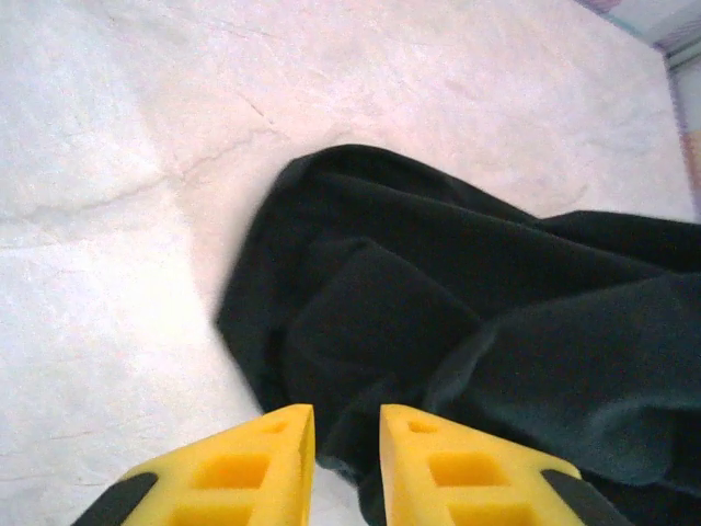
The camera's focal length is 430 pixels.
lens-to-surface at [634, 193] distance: 487 mm
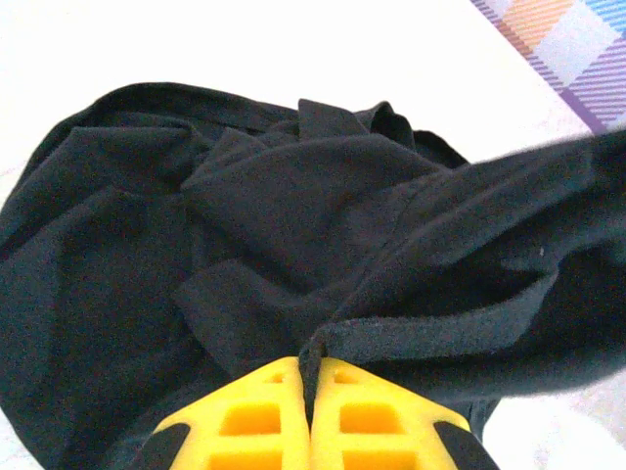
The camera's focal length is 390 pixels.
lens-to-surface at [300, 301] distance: 199 mm
